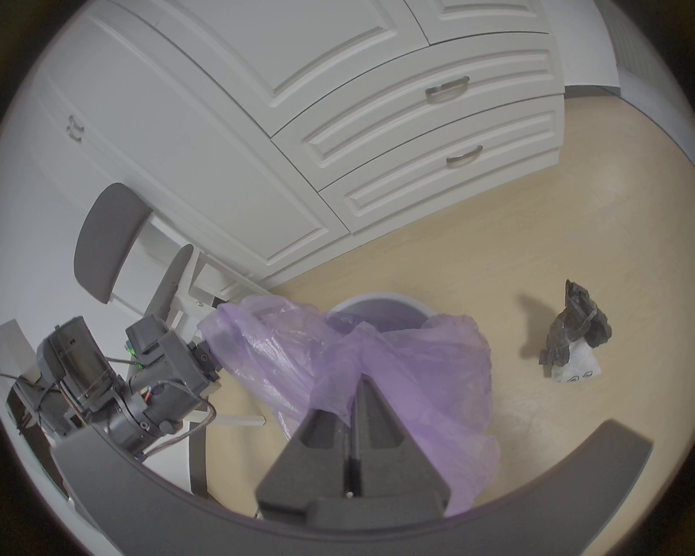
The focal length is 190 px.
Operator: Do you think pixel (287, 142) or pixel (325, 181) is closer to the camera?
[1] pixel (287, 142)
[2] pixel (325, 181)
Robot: 1
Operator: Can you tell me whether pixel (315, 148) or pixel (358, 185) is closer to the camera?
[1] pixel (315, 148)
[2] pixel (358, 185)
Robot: 1
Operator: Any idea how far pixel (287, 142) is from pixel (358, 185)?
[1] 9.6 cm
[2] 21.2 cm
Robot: 2
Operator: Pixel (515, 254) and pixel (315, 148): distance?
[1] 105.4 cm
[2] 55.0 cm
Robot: 2
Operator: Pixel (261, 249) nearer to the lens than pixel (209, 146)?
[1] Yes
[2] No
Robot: 2
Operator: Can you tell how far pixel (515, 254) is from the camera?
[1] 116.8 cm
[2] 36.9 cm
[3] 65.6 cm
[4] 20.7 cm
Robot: 2
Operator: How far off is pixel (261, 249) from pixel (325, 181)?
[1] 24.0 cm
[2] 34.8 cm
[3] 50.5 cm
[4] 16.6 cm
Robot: 2
